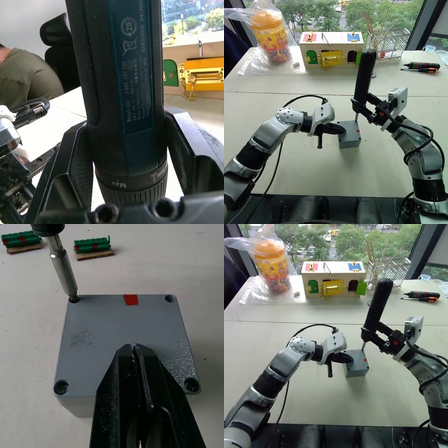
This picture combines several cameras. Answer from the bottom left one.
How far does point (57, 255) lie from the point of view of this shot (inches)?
I'd say 3.8 in.
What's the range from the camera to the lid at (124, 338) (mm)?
112 mm from the camera.
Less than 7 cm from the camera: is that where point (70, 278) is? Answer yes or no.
no
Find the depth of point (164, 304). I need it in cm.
12.8 cm.
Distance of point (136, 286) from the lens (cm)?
Its depth is about 21.6 cm.
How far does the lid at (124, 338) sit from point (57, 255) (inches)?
I'd say 2.3 in.
